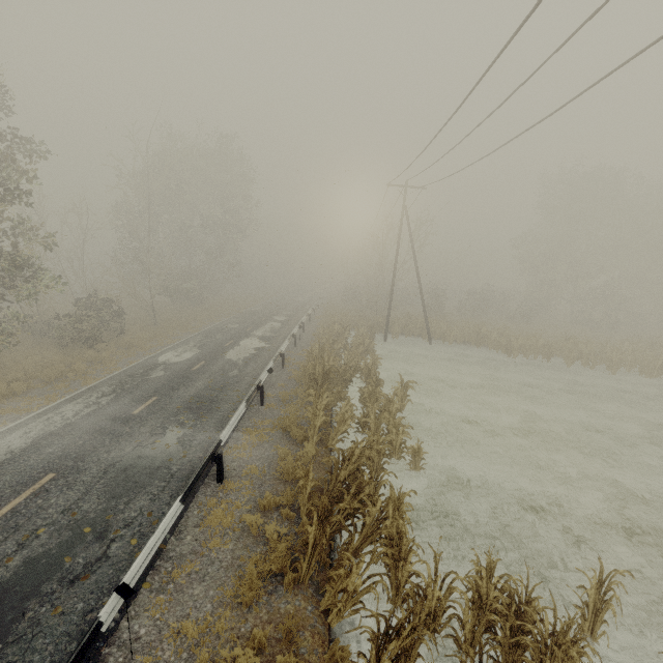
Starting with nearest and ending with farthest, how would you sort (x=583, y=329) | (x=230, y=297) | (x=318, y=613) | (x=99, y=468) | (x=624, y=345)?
(x=318, y=613) < (x=99, y=468) < (x=624, y=345) < (x=583, y=329) < (x=230, y=297)

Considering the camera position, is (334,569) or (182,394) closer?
(334,569)

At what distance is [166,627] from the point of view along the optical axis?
18.2 ft

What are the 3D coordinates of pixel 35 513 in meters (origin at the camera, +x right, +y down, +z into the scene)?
(-6.64, 4.08, 7.45)

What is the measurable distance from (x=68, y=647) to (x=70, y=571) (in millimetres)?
1484

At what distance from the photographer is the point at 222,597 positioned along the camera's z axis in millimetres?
6066

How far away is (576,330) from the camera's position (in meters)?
33.4

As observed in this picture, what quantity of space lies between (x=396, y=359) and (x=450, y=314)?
72.9 ft

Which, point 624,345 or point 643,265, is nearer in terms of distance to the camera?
point 624,345

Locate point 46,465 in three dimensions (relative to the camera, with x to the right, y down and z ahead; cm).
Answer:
(-783, 368, 909)

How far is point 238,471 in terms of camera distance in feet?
31.6

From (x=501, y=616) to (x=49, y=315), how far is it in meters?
25.7

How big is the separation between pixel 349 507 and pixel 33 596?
5.65 metres

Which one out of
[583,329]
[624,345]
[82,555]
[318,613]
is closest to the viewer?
[318,613]

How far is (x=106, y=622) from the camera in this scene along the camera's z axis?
497cm

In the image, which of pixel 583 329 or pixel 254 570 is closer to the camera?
pixel 254 570

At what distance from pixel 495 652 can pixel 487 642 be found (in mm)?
147

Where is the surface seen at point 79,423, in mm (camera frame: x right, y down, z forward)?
(-8709, 3165, 11445)

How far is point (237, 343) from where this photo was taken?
2298 centimetres

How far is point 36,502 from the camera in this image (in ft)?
25.4

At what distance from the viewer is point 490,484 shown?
10.5 meters

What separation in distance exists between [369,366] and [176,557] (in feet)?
40.9
